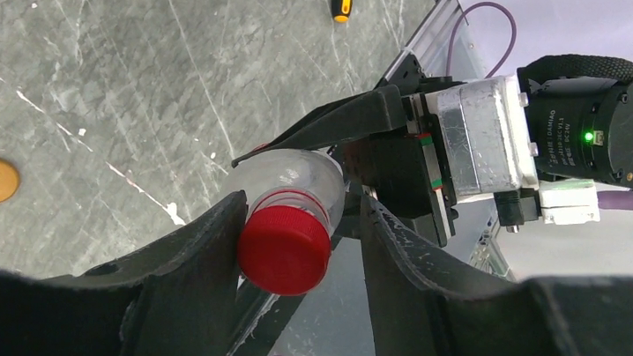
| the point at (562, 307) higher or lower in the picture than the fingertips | lower |
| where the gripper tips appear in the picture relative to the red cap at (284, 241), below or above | above |
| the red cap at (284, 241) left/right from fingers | 0.6 cm to the left |
